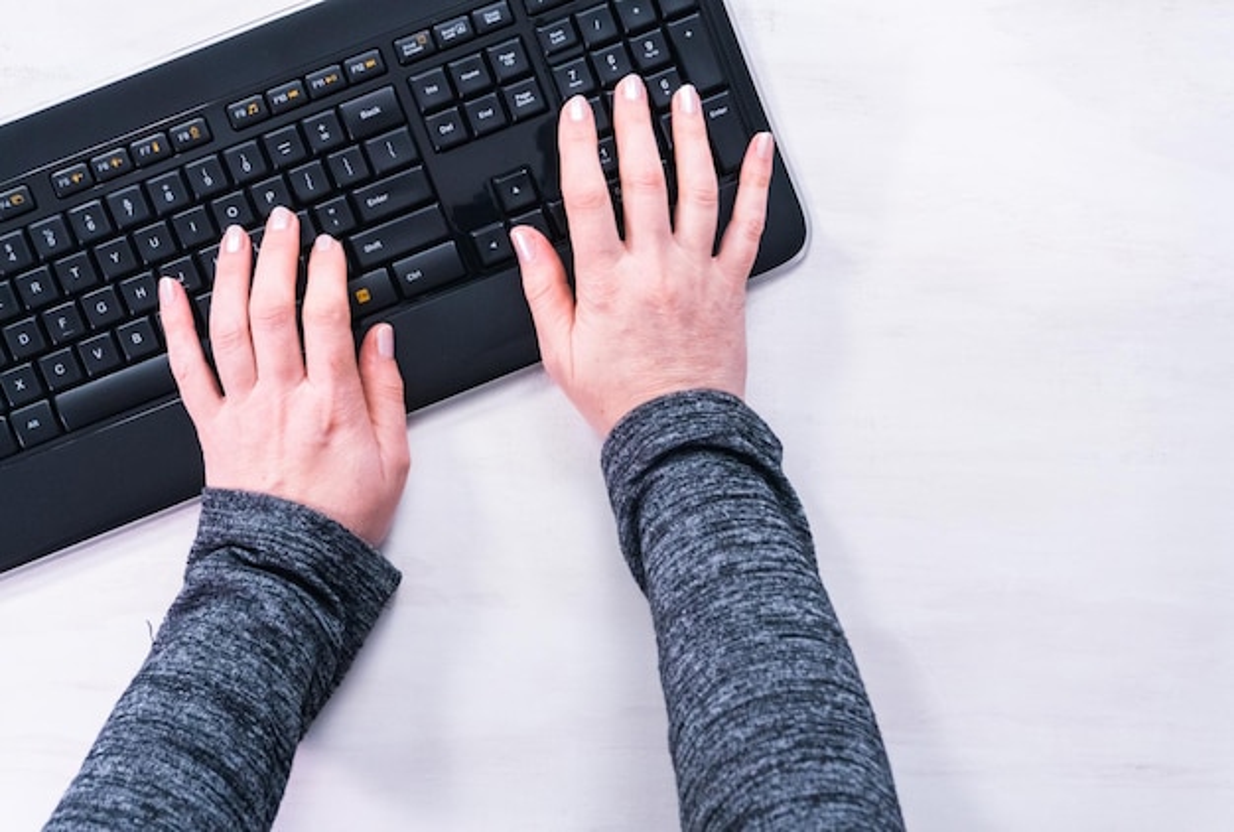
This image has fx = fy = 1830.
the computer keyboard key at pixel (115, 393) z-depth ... 84.7 cm
